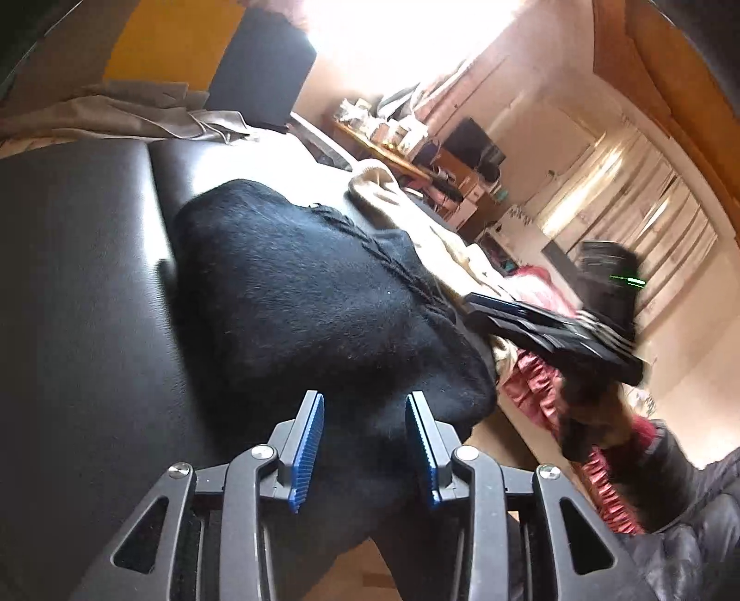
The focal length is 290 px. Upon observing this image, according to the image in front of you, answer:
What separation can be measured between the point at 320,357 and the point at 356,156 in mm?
1340

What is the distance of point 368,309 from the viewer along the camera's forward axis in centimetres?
18.4

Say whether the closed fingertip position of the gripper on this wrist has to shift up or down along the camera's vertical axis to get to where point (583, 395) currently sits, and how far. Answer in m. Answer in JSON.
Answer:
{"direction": "down", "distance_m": 0.029}

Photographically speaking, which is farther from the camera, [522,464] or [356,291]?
[522,464]

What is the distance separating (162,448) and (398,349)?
0.528ft

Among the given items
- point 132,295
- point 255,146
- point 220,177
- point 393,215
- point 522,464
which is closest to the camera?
point 132,295

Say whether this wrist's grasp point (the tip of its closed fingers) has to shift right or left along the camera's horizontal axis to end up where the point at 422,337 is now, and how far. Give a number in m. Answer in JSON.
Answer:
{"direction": "right", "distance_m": 0.046}

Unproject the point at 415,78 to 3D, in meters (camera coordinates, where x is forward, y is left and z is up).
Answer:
(1.210, -0.310, 1.437)

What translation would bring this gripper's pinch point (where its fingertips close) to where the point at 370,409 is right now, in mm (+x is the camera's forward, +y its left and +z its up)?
(42, -5, -20)

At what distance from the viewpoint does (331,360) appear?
0.510ft

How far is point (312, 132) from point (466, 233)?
2.024m

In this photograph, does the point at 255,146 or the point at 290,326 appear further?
the point at 255,146

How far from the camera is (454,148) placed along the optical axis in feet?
6.640

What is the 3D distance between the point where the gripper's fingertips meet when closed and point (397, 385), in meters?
0.062

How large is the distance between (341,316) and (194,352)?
0.101 meters

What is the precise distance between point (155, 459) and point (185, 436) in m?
0.024

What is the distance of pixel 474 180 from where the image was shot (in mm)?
1953

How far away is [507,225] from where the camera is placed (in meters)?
2.488

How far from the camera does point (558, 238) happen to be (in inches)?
88.09

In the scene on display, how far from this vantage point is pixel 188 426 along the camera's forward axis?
0.134 m

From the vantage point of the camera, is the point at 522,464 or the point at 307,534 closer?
the point at 307,534

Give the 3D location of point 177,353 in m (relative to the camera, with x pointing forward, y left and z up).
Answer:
(0.157, 0.120, -0.020)

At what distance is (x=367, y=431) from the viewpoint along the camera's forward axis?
167mm

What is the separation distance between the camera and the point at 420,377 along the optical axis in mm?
200

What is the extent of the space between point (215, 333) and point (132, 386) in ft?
0.213

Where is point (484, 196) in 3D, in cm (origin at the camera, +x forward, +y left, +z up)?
(221.3, -109.3, 112.0)

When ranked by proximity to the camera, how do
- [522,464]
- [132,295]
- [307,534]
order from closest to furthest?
1. [307,534]
2. [132,295]
3. [522,464]
